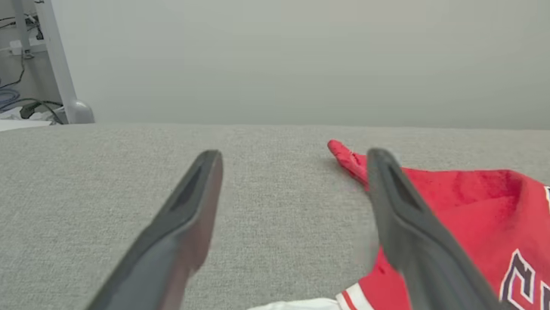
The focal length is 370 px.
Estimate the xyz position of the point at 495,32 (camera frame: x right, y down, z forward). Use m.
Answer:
(0.355, -0.197, 0.576)

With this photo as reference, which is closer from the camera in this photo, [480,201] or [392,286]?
[392,286]

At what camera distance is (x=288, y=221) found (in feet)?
0.975

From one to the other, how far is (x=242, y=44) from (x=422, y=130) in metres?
0.318

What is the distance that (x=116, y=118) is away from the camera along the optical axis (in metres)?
0.692

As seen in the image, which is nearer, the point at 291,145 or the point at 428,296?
the point at 428,296

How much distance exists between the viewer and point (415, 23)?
0.572 m

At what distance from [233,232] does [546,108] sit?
2.173 ft

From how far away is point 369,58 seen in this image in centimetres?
60.9

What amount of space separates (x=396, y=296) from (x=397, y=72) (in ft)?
1.561

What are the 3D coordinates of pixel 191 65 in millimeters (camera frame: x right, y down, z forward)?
(-143, -154, 626)

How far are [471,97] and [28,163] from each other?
666 millimetres

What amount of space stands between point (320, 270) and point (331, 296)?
20 millimetres

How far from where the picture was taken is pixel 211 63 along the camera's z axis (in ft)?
2.043

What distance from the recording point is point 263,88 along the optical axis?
2.127 feet

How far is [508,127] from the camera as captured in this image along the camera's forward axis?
2.236 ft

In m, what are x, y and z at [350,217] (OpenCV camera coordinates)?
(0.062, 0.050, 0.304)

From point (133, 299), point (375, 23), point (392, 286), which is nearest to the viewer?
point (133, 299)

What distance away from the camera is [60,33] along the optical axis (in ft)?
1.961

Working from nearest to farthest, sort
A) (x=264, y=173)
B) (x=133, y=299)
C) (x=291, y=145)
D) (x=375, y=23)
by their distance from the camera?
1. (x=133, y=299)
2. (x=264, y=173)
3. (x=291, y=145)
4. (x=375, y=23)

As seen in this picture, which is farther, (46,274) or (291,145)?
(291,145)

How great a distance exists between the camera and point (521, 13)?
55.7 centimetres
